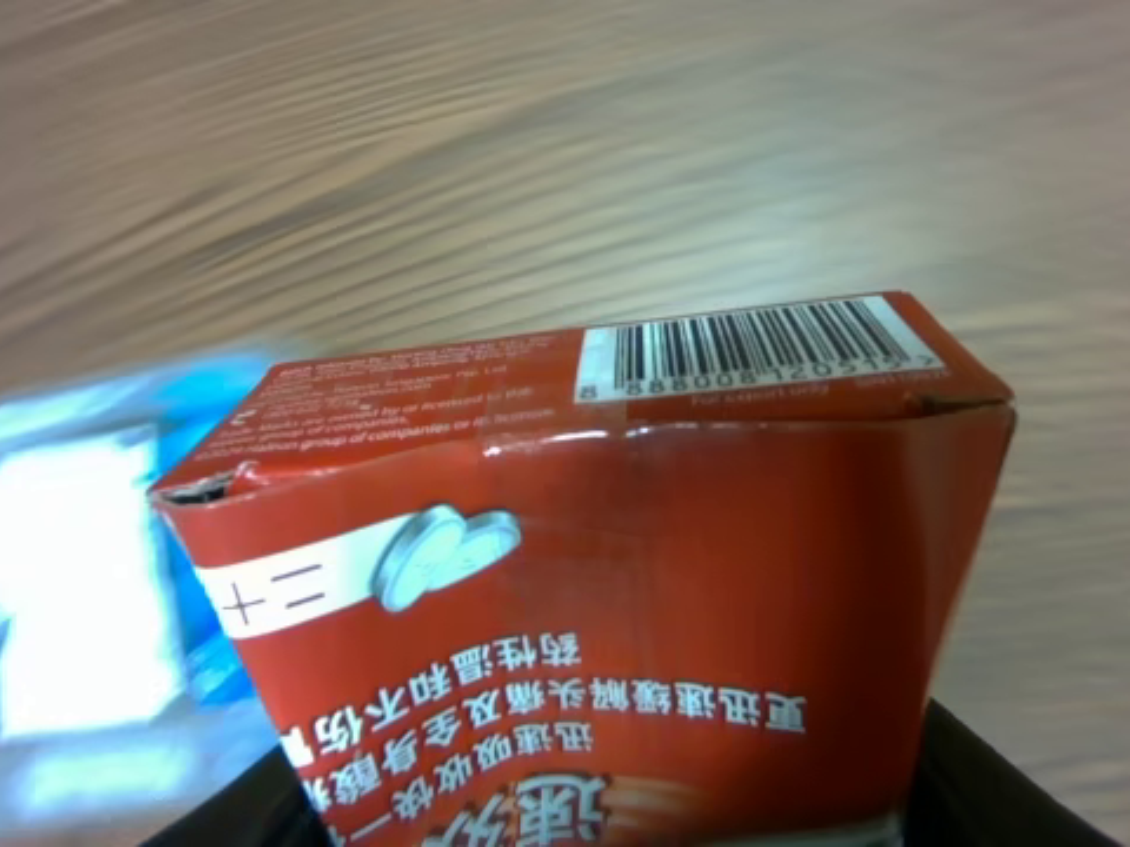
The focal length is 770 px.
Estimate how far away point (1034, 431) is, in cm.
27.8
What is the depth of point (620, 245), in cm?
30.8
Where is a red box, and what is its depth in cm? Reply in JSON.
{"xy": [582, 549], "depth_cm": 5.6}
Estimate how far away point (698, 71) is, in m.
0.302
